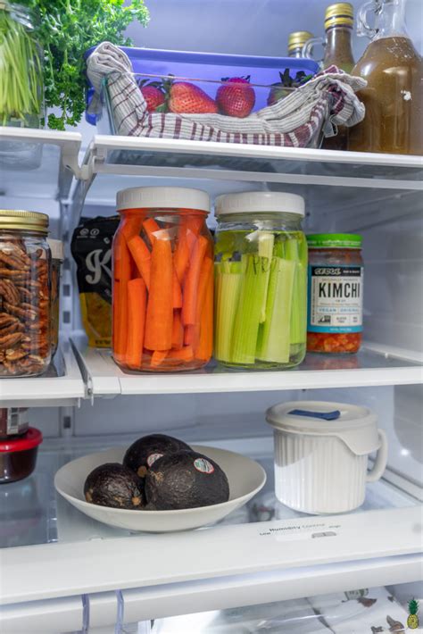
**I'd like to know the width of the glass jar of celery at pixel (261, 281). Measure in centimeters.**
8.8cm wide.

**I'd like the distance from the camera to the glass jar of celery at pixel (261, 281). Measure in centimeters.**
About 94.2cm.

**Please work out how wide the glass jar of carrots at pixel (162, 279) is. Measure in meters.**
It measures about 0.094m.

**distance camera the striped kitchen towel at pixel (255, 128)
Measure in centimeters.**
Its depth is about 93.2cm.

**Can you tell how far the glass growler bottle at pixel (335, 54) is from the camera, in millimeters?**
Depth: 1061mm.

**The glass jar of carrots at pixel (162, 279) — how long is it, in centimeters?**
I'd say 17.6cm.

